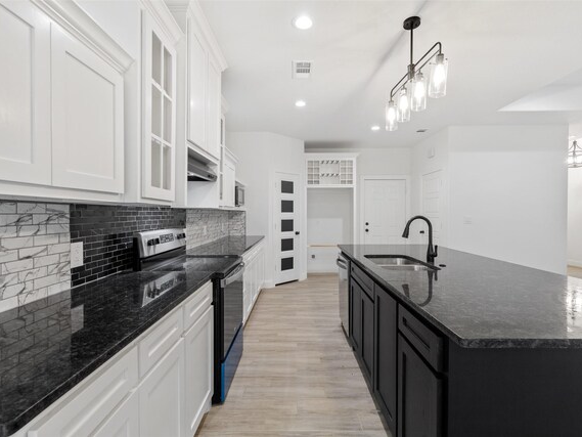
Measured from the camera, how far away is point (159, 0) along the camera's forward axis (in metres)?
1.59

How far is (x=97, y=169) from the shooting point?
120cm

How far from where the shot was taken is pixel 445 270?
1.86 metres

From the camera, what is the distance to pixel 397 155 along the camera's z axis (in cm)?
626

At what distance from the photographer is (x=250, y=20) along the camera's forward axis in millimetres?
2123

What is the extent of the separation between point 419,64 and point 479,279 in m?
2.21

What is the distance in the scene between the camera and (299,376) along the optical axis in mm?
2352

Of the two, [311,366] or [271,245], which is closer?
[311,366]

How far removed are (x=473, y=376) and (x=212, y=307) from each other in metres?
1.45

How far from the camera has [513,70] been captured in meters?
2.86

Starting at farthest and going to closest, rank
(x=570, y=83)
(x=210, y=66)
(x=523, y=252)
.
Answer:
1. (x=523, y=252)
2. (x=570, y=83)
3. (x=210, y=66)

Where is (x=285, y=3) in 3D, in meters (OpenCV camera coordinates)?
(-0.03, -1.46, 1.94)

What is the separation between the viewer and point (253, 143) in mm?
5149

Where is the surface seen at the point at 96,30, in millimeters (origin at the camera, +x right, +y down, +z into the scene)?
(-764, -741, 1122)

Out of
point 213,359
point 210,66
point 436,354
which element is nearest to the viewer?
point 436,354

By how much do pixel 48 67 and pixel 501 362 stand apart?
183 cm

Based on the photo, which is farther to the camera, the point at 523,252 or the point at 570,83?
the point at 523,252

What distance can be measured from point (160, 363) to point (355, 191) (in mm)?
5058

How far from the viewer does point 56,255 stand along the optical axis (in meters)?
1.38

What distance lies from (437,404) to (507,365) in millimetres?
278

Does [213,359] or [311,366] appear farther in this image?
[311,366]

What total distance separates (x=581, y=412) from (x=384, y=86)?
3.12 metres

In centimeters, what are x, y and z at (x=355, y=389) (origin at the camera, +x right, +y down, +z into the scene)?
(49, 130, 218)
